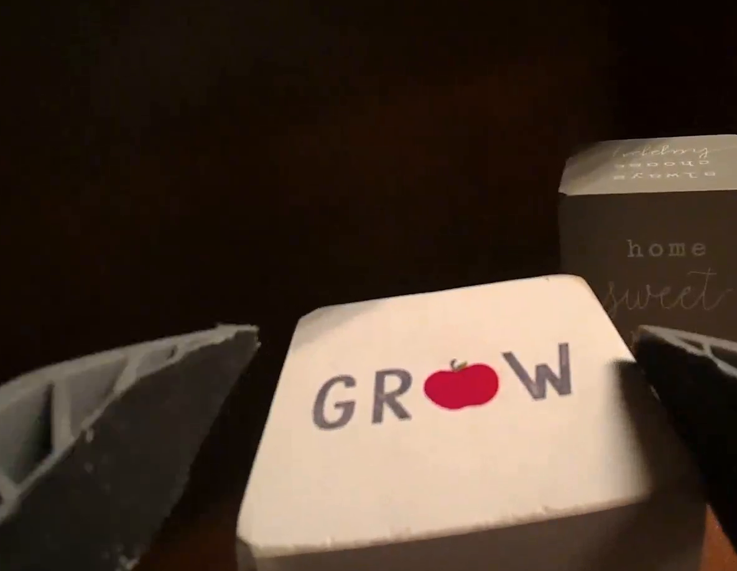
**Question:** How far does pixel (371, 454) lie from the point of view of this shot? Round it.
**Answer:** approx. 11 cm

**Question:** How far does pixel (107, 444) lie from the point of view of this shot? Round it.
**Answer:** approx. 8 cm

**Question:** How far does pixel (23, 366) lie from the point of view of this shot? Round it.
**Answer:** approx. 30 cm

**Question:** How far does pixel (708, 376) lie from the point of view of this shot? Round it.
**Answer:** approx. 9 cm

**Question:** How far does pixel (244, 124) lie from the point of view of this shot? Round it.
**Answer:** approx. 33 cm

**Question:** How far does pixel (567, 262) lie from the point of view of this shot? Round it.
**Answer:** approx. 21 cm

